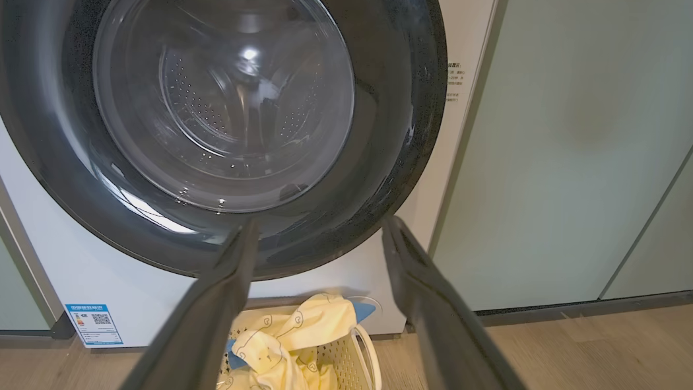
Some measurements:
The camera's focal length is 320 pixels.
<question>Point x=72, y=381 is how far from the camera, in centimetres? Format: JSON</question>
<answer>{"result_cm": 53.5}</answer>
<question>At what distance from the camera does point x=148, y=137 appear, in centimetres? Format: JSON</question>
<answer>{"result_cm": 38.6}</answer>
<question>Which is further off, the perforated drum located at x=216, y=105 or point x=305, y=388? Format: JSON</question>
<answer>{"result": "point x=305, y=388"}</answer>
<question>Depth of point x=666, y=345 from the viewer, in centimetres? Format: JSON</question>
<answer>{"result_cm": 70.8}</answer>
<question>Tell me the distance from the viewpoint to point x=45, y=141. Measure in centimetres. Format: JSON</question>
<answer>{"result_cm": 31.1}</answer>
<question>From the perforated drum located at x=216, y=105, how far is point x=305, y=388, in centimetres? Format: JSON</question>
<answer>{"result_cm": 38.6}</answer>
